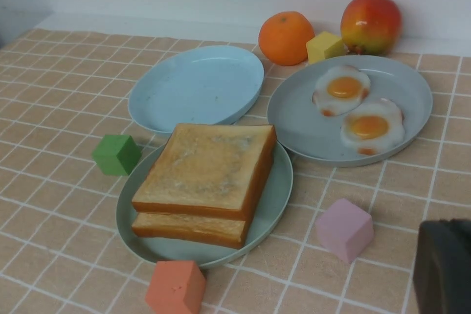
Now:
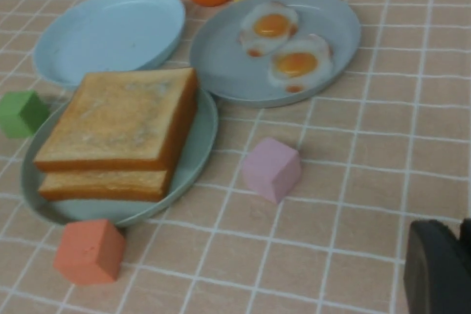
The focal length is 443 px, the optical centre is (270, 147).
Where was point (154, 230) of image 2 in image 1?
[232, 275]
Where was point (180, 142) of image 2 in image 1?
[258, 194]
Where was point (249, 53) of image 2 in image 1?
[322, 112]
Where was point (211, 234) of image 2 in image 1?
[285, 285]
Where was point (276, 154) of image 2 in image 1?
[350, 215]
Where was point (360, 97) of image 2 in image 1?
[432, 164]
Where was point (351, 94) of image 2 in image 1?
[423, 161]
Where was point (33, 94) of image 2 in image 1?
[130, 138]
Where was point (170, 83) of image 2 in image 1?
[252, 139]
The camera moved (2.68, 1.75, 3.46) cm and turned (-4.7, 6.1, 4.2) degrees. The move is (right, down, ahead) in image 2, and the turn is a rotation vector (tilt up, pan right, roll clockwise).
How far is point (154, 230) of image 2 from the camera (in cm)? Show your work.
In image 1: (232, 275)
Lens distortion: small
With the camera's turn undone = (232, 275) rotated by (4.7, -6.1, -4.2) degrees = (193, 242)
Shift in x = 193 - 154 = 39 px
Pixels from centre = 193 - 270 = -77 px
Depth = (focal length · move right - pixels from centre · move ahead) / shift = (443 · 2.68 - (-77) · 3.46) / 39 = (1187.24 - (-266.42)) / 39 = 1453.66 / 39 = 37.3 cm
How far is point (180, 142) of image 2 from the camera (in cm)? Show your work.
In image 1: (258, 194)
Lens distortion: small
With the camera's turn undone = (258, 194) rotated by (4.7, -6.1, -4.2) degrees = (213, 160)
Shift in x = 213 - 180 = 33 px
Pixels from centre = 213 - 270 = -57 px
Depth = (focal length · move right - pixels from centre · move ahead) / shift = (443 · 2.68 - (-57) · 3.46) / 33 = (1187.24 - (-197.22)) / 33 = 1384.46 / 33 = 42.0 cm
